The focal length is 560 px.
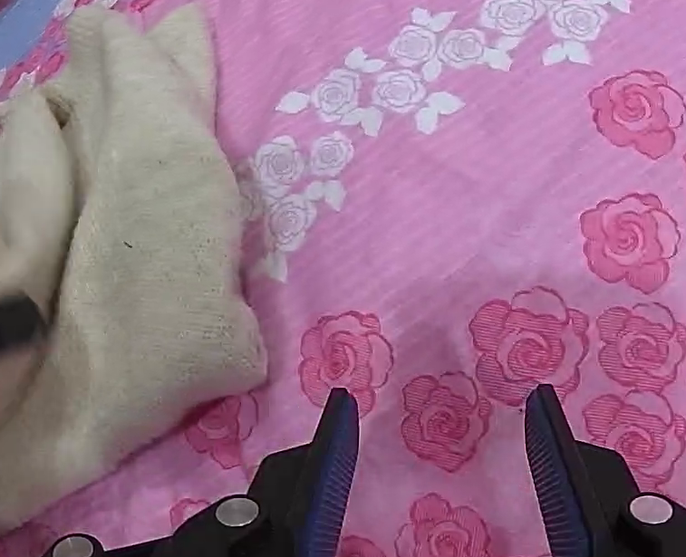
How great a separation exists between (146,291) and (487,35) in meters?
0.16

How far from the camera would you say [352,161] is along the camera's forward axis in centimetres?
21.4

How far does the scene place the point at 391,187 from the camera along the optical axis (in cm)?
20.3

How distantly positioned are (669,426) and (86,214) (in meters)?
0.21

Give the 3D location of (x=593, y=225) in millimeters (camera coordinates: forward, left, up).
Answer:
(168, -80, 17)

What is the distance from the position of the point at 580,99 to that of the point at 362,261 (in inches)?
3.90

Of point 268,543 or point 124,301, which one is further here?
point 124,301

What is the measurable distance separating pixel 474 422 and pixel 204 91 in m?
0.19

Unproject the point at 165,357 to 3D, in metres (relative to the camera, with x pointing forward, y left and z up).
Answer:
(0.179, 0.060, -0.026)

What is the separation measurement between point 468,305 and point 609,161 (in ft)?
0.23

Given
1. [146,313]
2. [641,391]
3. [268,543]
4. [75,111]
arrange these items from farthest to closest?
[75,111], [146,313], [641,391], [268,543]

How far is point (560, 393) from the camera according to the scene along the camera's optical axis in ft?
0.51

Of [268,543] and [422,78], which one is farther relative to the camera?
[422,78]

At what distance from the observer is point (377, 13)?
0.24 metres

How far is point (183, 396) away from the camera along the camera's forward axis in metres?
0.18

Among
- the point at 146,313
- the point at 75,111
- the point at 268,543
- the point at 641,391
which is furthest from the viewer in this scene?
the point at 75,111

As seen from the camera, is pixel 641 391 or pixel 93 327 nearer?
pixel 641 391

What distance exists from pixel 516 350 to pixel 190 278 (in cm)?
10.7

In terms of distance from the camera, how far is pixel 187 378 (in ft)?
0.59

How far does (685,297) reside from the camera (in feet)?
0.48

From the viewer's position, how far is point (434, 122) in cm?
20.4

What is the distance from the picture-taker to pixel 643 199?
162mm

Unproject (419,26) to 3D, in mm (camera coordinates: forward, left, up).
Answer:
(224, -30, 109)
